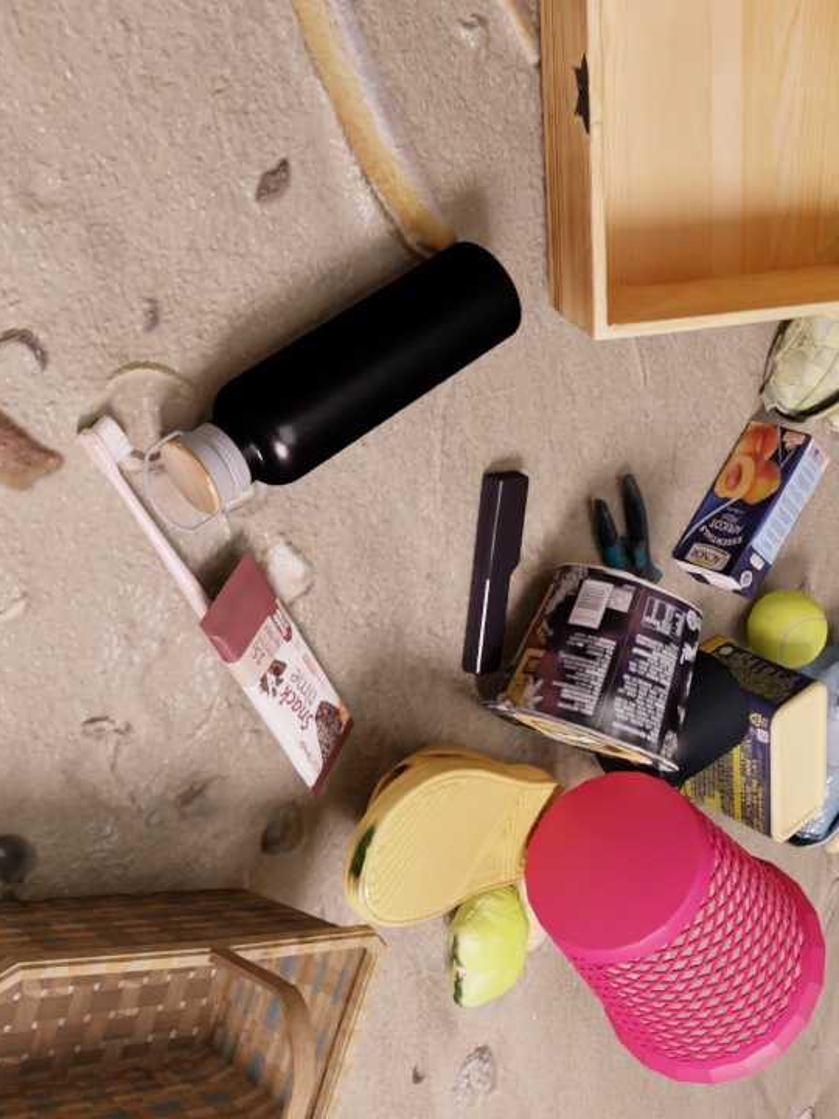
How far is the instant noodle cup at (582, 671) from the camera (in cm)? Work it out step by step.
Edge pixels: (500, 688), (677, 765)
Real size parallel to the image plane: about 13.0 cm
Size in pixels = sqrt((677 - 500)^2 + (765 - 688)^2) = 193 px
Focal length: about 1430 px
Depth = focal length * real size / size in pixels = 1430 * 13.0 / 193 = 96.3 cm
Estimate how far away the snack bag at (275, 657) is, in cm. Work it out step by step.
Edge pixels: (223, 585), (333, 764)
Real size parallel to the image plane: about 11.9 cm
Size in pixels = sqrt((333 - 223)^2 + (764 - 585)^2) = 210 px
Depth = focal length * real size / size in pixels = 1430 * 11.9 / 210 = 81.0 cm
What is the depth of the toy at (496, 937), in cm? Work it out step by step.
Edge pixels: (496, 887), (496, 998)
Real size parallel to the image plane: about 8.0 cm
Size in pixels = 998 - 887 = 111 px
Depth = focal length * real size / size in pixels = 1430 * 8.0 / 111 = 103.1 cm
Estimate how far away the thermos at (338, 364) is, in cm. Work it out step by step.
Edge pixels: (176, 491), (507, 271)
Real size parallel to the image plane: about 21.1 cm
Size in pixels = sqrt((507 - 176)^2 + (491 - 271)^2) = 397 px
Depth = focal length * real size / size in pixels = 1430 * 21.1 / 397 = 76.0 cm
